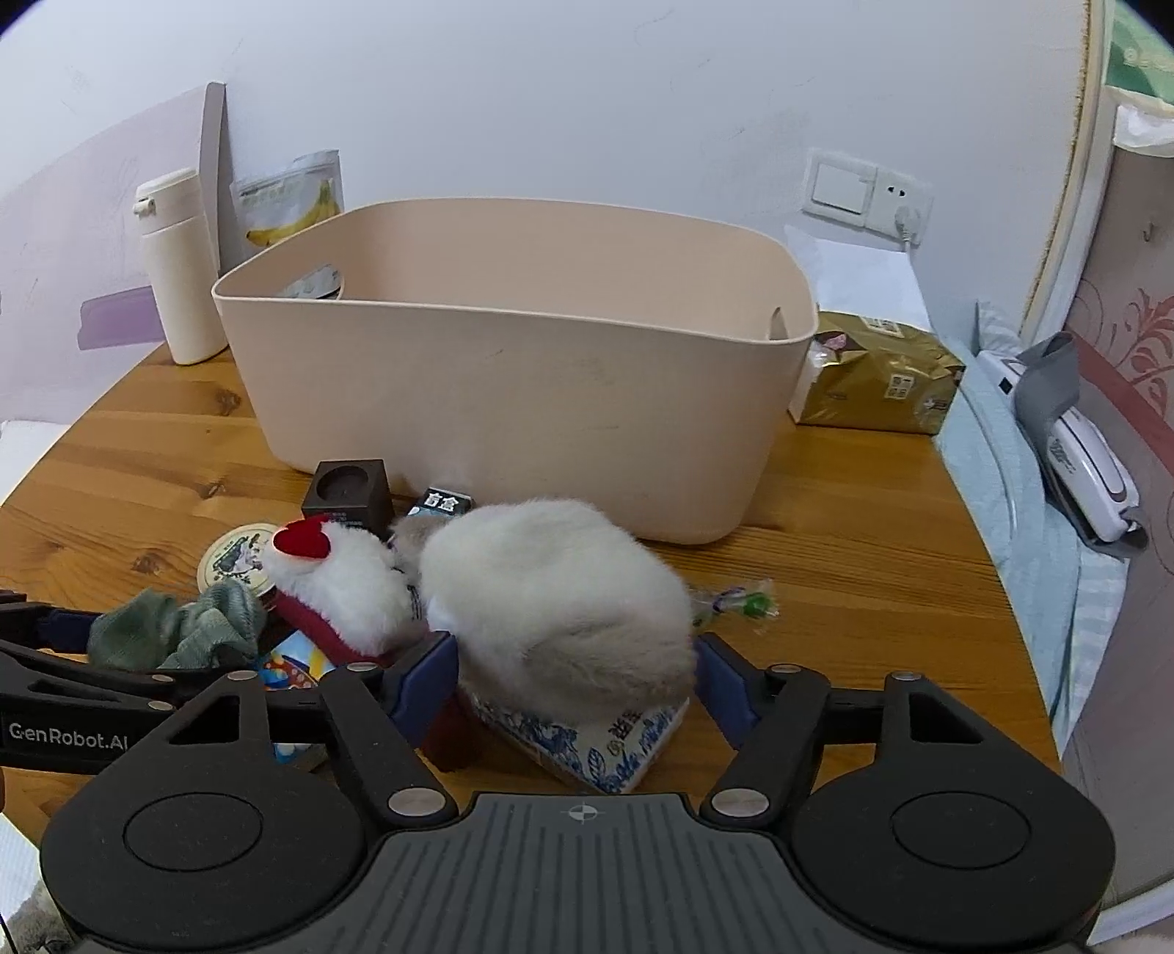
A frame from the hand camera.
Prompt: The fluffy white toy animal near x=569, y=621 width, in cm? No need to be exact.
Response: I'd estimate 7 cm.

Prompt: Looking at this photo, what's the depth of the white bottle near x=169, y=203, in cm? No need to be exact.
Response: About 29 cm.

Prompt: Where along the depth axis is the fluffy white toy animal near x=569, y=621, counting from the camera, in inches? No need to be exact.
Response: About 5 in from the camera.

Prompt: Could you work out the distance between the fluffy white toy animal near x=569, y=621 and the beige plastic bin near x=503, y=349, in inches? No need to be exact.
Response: 4 in

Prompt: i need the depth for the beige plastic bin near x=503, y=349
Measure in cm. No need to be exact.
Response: Roughly 19 cm from the viewpoint.

